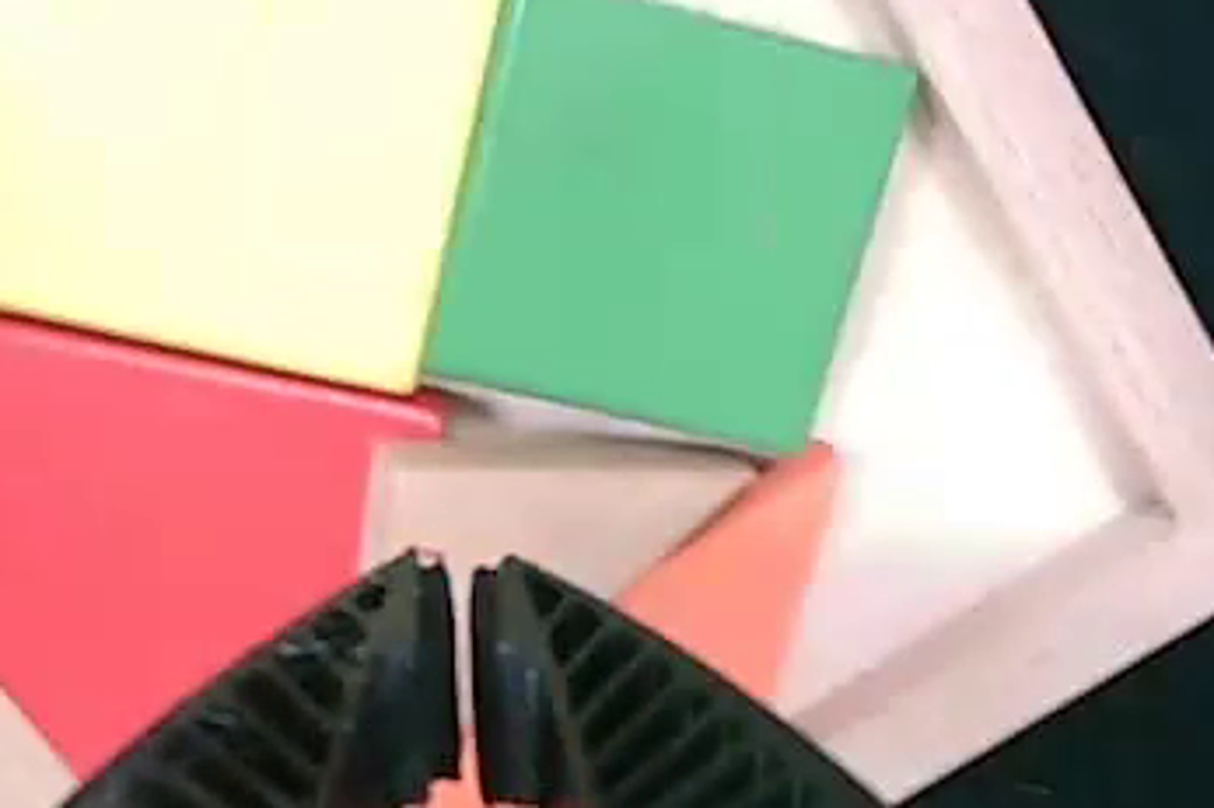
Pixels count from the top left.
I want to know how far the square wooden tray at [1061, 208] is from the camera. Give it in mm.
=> 145
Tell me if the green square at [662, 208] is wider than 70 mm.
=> no
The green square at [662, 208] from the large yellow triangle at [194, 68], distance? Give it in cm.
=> 4.3
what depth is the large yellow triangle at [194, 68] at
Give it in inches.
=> 5.4
